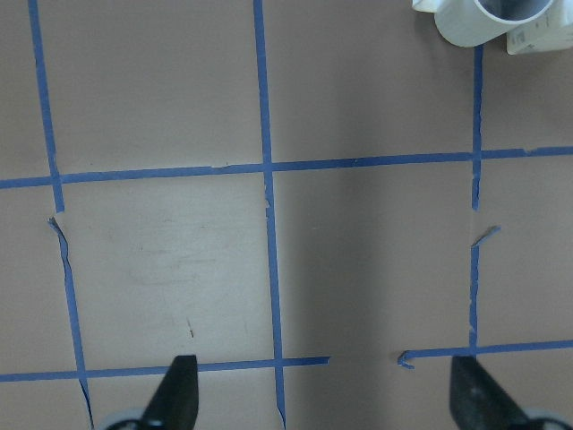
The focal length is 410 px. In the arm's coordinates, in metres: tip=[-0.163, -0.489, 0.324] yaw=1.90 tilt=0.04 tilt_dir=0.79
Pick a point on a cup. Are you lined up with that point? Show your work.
Cup: pixel (488, 21)
Going straight down, the gripper lands at: (294, 225)
Gap right in the picture ~ 0.175 m
Gap up in the picture ~ 0.200 m
Picture right, in the arm's axes = (cos(yaw), sin(yaw)) = (cos(1.90), sin(1.90)) = (-0.323, 0.946)
Picture up, in the arm's axes = (-sin(yaw), cos(yaw)) = (-0.946, -0.323)
Move = gap right * picture right + gap up * picture up = 0.175 * (-0.323, 0.946) + 0.200 * (-0.946, -0.323) = (-0.246, 0.101) m
Target = tip + move = (-0.163, -0.489) + (-0.246, 0.101) = (-0.409, -0.388) m
Distance to move = sqrt((-0.246)**2 + 0.101**2) = 0.266 m
Lined up (within 0.02 m)? 0.266 >= 0.02, so no
